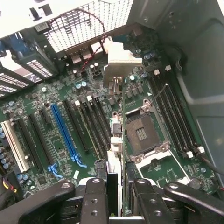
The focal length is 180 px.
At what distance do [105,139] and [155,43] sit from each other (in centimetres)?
18.3

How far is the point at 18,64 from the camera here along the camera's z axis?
7.92 inches

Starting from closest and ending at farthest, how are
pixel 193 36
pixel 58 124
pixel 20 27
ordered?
pixel 20 27 < pixel 193 36 < pixel 58 124

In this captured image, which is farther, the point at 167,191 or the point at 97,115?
the point at 97,115

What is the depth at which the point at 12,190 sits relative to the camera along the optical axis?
0.25m

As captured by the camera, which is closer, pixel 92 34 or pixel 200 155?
pixel 92 34

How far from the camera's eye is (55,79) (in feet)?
0.99

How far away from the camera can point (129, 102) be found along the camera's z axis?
0.31m

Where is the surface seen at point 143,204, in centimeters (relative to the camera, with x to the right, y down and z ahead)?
(1.4, 4.3, 8.5)

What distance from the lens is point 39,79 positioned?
0.29 meters

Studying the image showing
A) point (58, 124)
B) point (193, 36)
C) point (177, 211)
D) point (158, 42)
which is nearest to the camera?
point (177, 211)

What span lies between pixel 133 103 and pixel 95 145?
92 millimetres

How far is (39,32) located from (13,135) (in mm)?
183

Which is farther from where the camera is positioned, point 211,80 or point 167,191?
point 211,80

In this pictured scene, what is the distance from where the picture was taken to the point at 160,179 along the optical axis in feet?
1.02

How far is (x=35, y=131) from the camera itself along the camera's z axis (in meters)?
0.29

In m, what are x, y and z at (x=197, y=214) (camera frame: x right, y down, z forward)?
(0.043, 0.051, 0.092)

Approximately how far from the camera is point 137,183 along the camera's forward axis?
0.11m

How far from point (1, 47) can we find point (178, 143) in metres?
0.28

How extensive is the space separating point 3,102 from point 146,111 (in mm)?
238

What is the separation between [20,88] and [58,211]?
238 mm

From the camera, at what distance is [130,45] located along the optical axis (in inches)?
12.27

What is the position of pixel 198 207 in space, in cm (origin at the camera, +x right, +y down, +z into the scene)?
(4.2, 4.7, 9.0)
